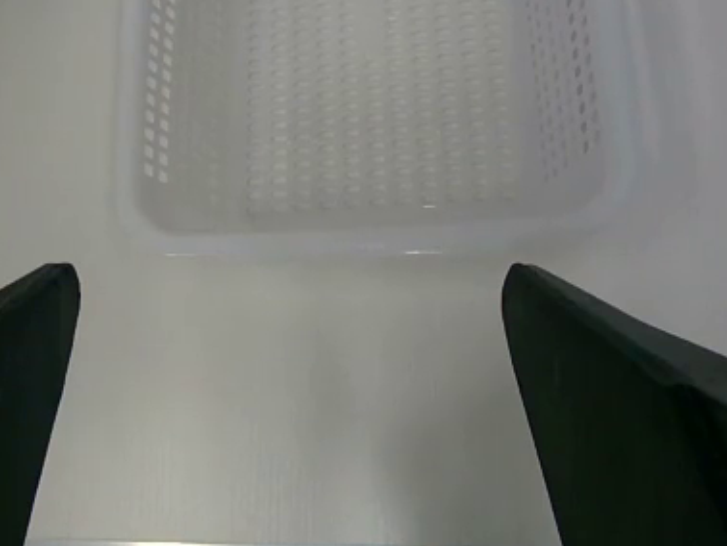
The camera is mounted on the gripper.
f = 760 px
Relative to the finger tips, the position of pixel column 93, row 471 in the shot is lower.
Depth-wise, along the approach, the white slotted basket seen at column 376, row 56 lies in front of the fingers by 0.310 meters.
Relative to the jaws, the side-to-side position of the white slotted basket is 0.056 meters right.
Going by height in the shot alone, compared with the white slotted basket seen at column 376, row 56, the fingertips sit lower.
